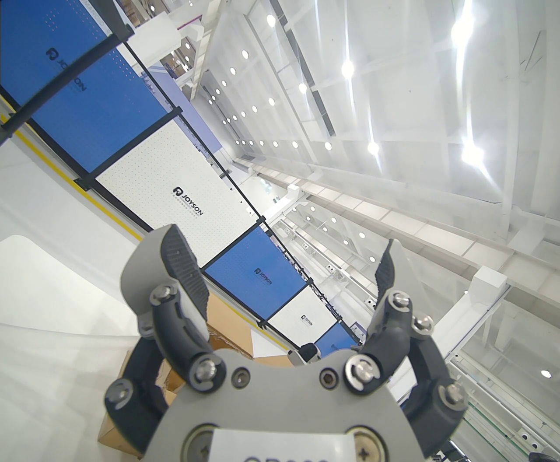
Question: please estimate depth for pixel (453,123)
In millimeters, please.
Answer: 6908 millimeters.

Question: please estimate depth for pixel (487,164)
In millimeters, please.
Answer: 6864 millimeters.

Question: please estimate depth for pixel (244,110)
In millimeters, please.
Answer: 14670 millimeters.

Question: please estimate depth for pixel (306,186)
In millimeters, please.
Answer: 13965 millimeters.

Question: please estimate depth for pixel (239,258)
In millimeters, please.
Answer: 2887 millimeters.

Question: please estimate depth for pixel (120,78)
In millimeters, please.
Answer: 1680 millimeters.

